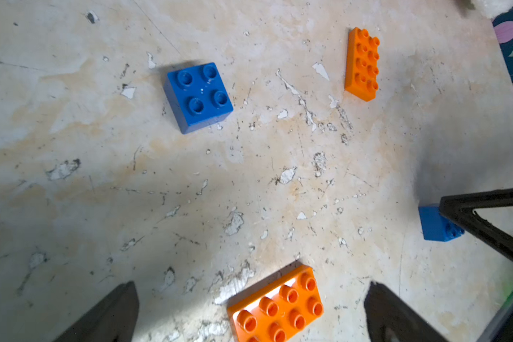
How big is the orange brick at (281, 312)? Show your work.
Actual size ≈ 6.3 cm
Edge pixels: (235, 339), (318, 292)
Apparent size = √((318 - 235)² + (339 - 292)²) = 95 px
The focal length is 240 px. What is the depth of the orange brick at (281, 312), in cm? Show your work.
Depth = focal length · actual size / apparent size = 240 · 6.3 / 95 = 15.9 cm
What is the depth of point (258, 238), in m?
0.17
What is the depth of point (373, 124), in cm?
24.5
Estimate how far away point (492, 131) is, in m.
0.37
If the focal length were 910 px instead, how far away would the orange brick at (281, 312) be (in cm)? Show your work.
Depth = focal length · actual size / apparent size = 910 · 6.3 / 95 = 60.3 cm
